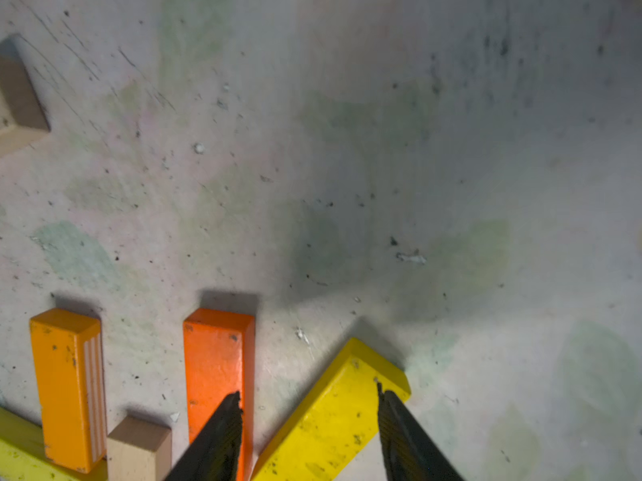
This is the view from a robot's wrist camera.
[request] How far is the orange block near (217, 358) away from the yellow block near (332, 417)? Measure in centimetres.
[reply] ~5.6 centimetres.
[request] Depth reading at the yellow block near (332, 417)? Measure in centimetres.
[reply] ~11.6 centimetres.
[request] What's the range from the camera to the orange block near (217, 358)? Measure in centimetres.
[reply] ~11.5 centimetres.
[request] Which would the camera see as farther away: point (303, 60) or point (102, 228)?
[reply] Point (102, 228).
